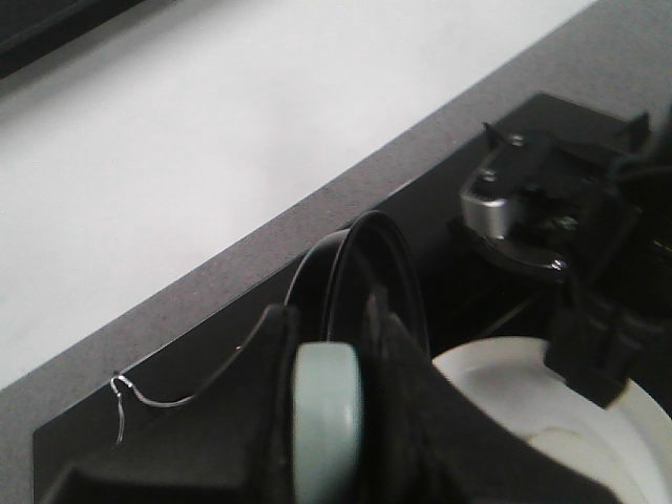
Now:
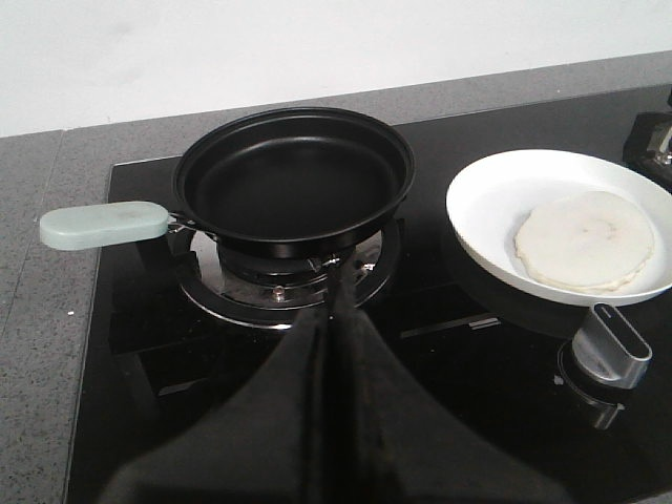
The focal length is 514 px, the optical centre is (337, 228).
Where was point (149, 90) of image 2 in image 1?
[40, 338]
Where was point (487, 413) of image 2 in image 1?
out of view
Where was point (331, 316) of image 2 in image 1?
on the gripper
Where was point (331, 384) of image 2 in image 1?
on the gripper
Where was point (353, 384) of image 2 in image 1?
on the gripper
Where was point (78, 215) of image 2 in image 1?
out of view
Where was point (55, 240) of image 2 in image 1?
out of view
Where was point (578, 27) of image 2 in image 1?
[404, 99]
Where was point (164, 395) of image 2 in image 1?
out of view
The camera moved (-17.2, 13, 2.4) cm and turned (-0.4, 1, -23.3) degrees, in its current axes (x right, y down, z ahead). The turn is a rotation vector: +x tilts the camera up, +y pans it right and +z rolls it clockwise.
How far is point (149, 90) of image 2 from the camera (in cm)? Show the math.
Same point in image 1: (40, 338)
Lens distortion: small
Corrected for the turn = (40, 338) rotated by (0.4, -1, 23.3) degrees = (9, 206)
Parallax in x = 9 - 149 = -140 px
Pixels from centre = 9 - 337 = -328 px
Depth = (focal length * move right - pixels from centre * move ahead) / parallax = (514 * (-17.2) - (-328) * 2.4) / (-140) = (-8840.8 - (-787.2)) / (-140) = -8053.6 / (-140) = 57.5 cm
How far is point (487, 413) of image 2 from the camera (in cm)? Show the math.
Same point in image 1: out of view, so can't triangulate
Depth by eye ~ 30.2 cm
